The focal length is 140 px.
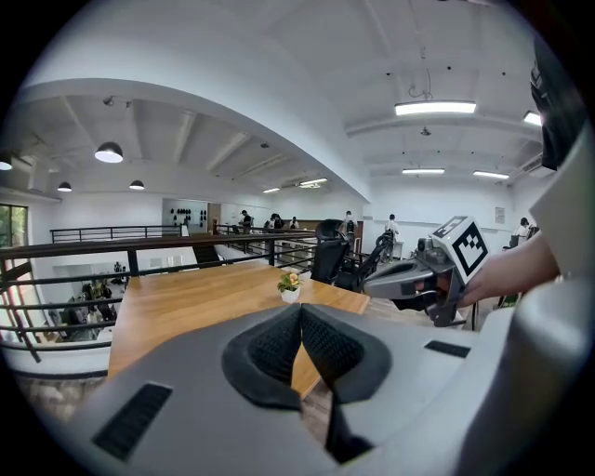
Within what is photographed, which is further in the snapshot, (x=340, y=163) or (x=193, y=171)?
(x=193, y=171)

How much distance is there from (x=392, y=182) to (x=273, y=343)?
5.901m

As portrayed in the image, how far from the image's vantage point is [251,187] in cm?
560.7

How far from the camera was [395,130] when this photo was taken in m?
2.387

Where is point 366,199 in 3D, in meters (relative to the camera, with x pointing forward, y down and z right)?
(4.373, -1.257, 2.338)

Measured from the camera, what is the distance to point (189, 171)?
14.340 feet

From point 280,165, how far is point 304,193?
1545 millimetres

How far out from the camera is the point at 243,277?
2.767 feet

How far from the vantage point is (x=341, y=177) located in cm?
271.3

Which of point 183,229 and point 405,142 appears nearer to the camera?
point 405,142

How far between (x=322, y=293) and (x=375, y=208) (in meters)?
5.178

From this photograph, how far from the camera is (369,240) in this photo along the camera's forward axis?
501.5cm

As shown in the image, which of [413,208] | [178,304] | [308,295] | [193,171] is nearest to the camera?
[178,304]

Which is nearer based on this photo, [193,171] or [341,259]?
[341,259]

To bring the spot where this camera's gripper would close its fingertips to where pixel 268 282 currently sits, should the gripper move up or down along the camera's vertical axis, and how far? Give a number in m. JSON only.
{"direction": "down", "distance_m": 0.225}

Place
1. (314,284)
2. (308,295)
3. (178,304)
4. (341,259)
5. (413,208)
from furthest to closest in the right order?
1. (413,208)
2. (341,259)
3. (314,284)
4. (308,295)
5. (178,304)

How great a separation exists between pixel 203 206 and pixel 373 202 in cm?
694.9

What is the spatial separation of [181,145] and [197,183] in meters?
1.855

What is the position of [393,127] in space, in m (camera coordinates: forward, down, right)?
(2.184, -2.325, 2.051)

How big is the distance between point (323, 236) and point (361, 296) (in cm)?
51.1

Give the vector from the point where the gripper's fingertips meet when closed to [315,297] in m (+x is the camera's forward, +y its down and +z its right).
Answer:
(0.560, 0.252, 0.083)

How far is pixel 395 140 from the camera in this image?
2.756 metres

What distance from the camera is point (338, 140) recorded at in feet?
8.754

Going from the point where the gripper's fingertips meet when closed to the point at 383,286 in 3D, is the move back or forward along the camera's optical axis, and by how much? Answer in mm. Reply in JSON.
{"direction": "forward", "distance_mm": 66}

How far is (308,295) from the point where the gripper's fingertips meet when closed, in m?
0.630

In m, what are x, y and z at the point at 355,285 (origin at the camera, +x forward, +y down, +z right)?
(1.528, 0.582, 0.682)

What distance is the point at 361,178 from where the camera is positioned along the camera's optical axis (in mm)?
3877
